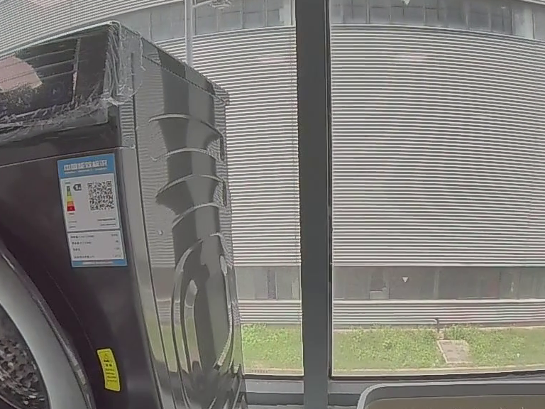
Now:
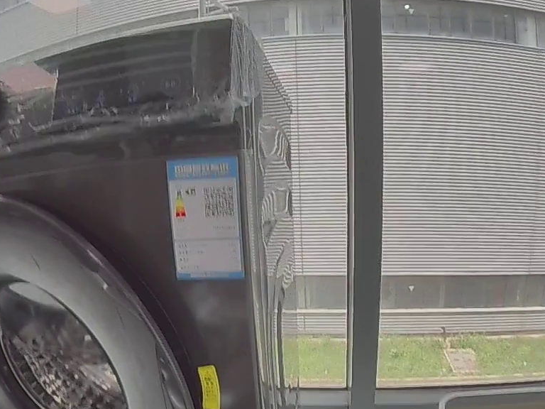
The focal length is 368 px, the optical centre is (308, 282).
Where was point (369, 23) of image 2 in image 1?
[318, 14]
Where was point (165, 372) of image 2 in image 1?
[60, 352]
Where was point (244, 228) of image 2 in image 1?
[124, 219]
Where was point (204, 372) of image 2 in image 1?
[103, 354]
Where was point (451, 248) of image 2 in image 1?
[408, 237]
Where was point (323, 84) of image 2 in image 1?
[275, 73]
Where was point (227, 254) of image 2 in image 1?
[111, 244]
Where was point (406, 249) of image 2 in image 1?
[362, 238]
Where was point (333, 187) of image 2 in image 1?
[286, 176]
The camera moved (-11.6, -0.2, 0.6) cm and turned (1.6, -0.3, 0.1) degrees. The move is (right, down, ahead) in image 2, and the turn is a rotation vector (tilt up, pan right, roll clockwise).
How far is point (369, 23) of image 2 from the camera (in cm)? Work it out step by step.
Same point in image 1: (318, 14)
Lens distortion: too large to triangulate
Depth ≈ 68.9 cm
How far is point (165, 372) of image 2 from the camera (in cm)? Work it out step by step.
Same point in image 1: (60, 352)
Lens distortion: too large to triangulate
Depth ≈ 31.6 cm
